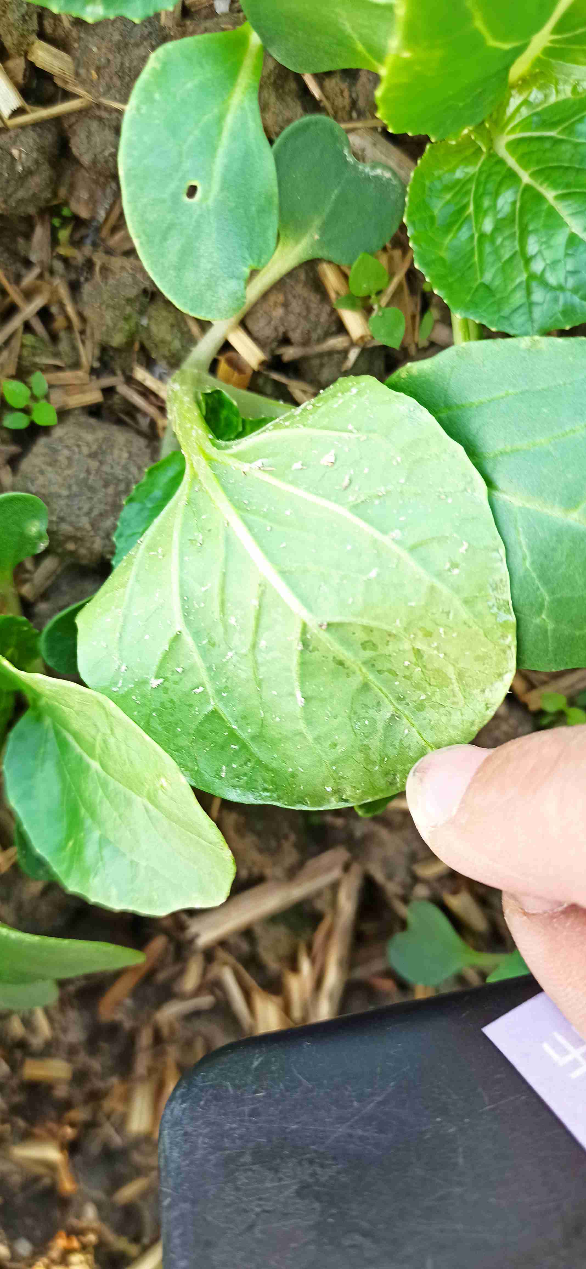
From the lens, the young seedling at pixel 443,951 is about 15.4 centimeters away.
